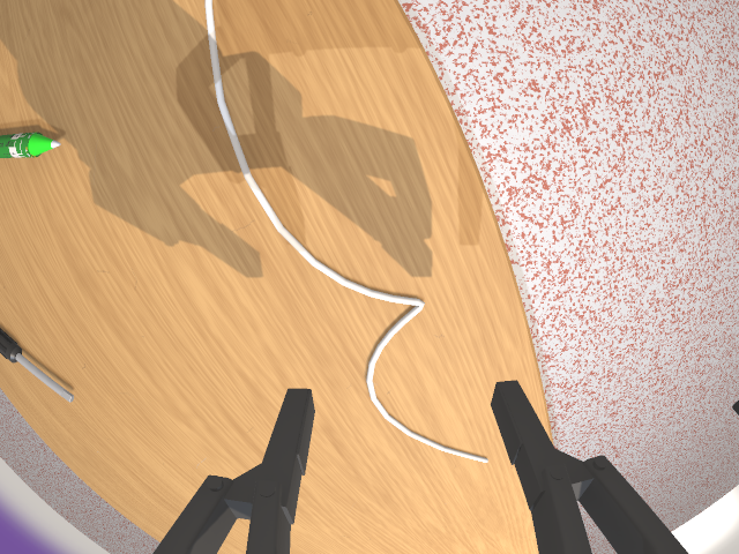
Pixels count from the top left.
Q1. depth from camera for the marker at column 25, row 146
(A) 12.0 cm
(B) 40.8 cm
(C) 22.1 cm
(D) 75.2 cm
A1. (A) 12.0 cm

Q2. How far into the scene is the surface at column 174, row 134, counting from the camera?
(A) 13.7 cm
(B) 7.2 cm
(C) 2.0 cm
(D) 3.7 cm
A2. (A) 13.7 cm

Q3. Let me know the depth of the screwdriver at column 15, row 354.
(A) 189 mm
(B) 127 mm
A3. (A) 189 mm

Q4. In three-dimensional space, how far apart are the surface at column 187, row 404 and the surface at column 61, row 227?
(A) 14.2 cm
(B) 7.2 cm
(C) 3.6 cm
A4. (A) 14.2 cm

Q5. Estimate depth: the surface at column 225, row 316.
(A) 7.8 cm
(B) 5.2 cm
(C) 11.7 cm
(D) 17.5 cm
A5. (D) 17.5 cm

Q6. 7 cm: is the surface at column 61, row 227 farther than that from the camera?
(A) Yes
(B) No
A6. (A) Yes

